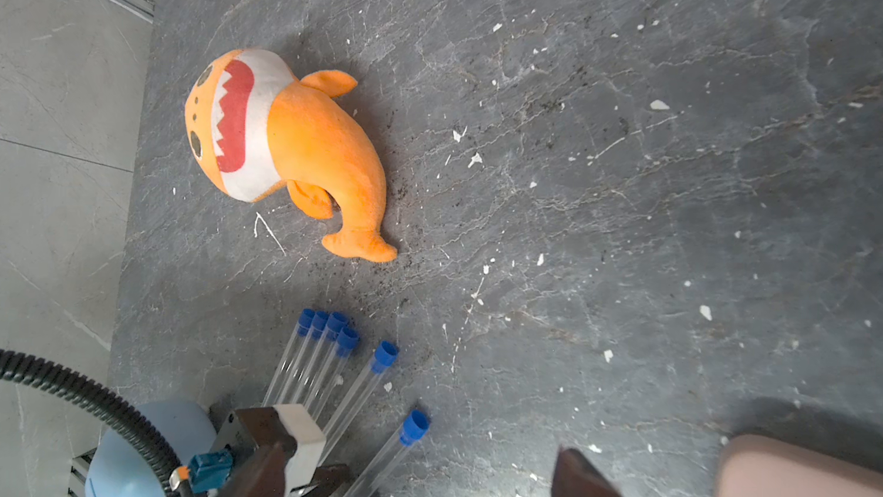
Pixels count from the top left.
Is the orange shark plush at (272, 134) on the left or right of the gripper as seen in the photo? Left
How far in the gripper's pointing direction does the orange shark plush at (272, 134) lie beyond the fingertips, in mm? 237 mm
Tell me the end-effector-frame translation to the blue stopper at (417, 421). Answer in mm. Left 5 mm, down 138 mm, forward 128 mm
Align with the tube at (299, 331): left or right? Left
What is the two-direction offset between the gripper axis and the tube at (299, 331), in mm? Left 109 mm, down 133 mm
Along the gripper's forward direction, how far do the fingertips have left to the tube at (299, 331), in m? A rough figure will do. 0.21 m
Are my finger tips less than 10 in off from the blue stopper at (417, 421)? Yes
